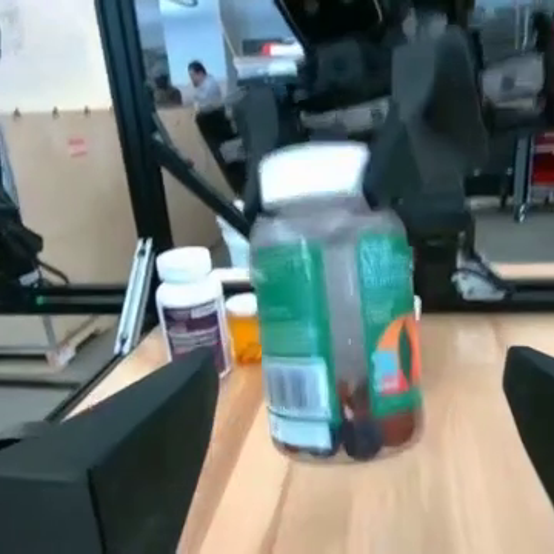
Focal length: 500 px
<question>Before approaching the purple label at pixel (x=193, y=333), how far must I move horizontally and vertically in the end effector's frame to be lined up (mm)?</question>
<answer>Left by 127 millimetres, then down by 161 millimetres</answer>
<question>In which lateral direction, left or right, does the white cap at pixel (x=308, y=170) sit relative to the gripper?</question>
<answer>Left</answer>
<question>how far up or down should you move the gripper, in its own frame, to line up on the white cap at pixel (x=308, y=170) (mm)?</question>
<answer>Up by 29 millimetres</answer>
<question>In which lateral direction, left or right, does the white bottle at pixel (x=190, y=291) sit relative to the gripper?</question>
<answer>Left</answer>
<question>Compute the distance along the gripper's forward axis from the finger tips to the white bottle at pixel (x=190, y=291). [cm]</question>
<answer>Around 34.2 centimetres</answer>
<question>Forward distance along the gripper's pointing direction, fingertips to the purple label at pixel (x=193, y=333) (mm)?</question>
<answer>Around 335 millimetres</answer>
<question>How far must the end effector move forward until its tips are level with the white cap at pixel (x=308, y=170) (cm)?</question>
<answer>Around 8.9 centimetres</answer>
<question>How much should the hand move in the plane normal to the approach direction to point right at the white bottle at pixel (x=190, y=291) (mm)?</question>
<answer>Left by 128 millimetres, then down by 121 millimetres</answer>
